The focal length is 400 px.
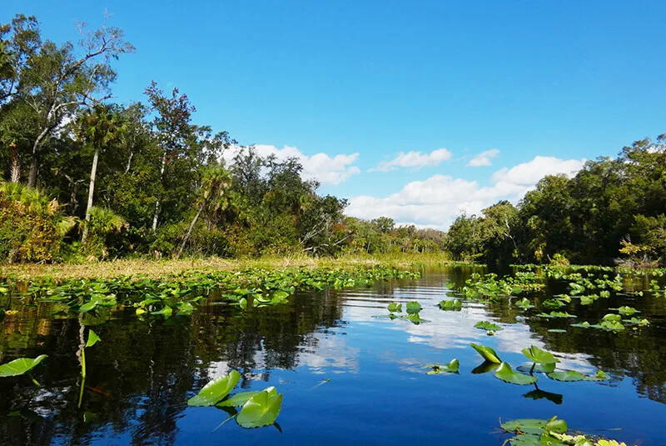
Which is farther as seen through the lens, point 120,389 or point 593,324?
point 593,324

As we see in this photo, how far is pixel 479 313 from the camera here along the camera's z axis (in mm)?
7910

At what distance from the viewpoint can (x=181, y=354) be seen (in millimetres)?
4219

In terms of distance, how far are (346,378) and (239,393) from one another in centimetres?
104

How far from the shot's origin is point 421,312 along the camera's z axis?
7926mm

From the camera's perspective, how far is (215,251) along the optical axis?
27656 mm

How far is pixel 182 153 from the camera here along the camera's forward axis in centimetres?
2684

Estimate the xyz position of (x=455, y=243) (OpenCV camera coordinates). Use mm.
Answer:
(19961, 3248, 65500)

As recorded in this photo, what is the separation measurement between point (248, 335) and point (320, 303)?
11.9ft

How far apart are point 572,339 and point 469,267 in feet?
107

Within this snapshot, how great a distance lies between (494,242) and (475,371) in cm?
5716

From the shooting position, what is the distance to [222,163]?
118 ft

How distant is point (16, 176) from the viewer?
2089 cm

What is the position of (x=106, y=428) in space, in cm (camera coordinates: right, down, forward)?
(-135, 123, 241)

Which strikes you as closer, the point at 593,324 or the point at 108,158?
the point at 593,324

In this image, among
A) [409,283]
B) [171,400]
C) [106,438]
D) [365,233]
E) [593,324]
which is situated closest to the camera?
[106,438]

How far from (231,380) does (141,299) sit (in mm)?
6282

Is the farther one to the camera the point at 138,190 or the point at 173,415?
the point at 138,190

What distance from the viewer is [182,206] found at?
27.4 m

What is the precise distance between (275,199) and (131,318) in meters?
28.9

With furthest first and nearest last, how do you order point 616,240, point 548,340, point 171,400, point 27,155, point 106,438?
point 616,240, point 27,155, point 548,340, point 171,400, point 106,438

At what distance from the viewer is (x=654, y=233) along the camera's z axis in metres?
28.5

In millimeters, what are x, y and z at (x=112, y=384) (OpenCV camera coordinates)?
(-1753, 1285, 3207)
